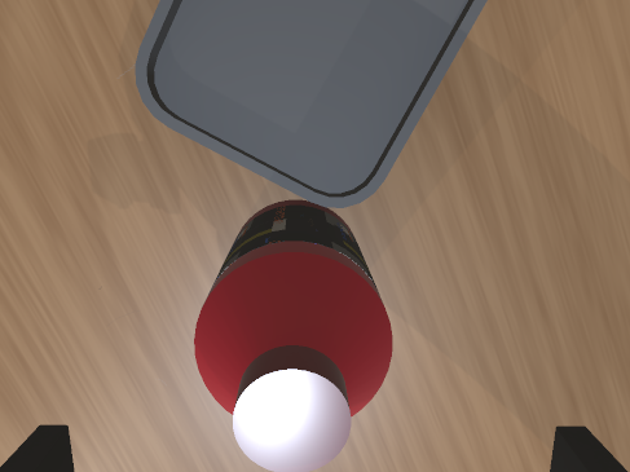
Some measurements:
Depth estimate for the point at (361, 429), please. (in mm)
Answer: around 285 mm
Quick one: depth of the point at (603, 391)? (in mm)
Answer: around 284 mm
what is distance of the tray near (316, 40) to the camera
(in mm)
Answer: around 231 mm
